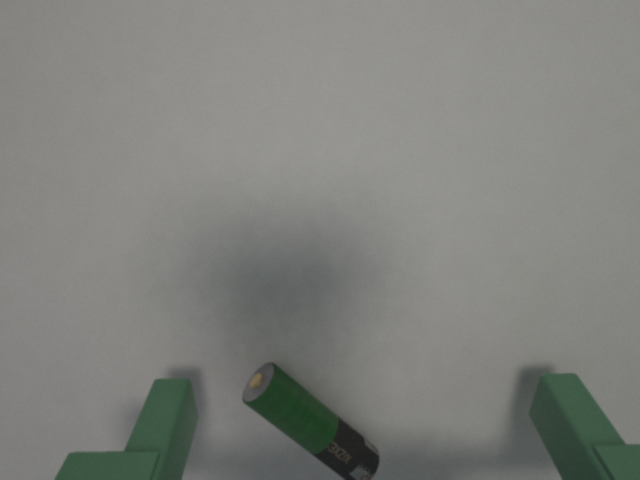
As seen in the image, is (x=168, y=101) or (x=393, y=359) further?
(x=393, y=359)

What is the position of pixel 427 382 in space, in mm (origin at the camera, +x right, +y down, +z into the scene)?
(34, 46, 140)

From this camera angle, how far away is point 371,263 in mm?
120

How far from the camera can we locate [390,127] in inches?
4.05

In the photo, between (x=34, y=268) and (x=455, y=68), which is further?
(x=34, y=268)

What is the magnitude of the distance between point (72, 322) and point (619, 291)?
159mm

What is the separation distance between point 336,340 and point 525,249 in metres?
0.06

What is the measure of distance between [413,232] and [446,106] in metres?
0.03

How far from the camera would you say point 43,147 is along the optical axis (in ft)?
0.35

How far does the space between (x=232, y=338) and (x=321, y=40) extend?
0.286 feet

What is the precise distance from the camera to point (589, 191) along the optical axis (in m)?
0.11

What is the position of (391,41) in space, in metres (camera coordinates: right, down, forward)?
(0.016, -0.043, 0.095)

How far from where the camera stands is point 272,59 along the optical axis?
9.7 cm

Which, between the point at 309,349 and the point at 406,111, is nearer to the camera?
the point at 406,111

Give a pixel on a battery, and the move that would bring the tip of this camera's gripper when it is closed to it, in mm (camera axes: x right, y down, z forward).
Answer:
(310, 423), offset (-16, 10, 4)

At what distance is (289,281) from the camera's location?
12.3cm

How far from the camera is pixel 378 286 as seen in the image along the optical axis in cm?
12.3

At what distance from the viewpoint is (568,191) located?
0.11 metres
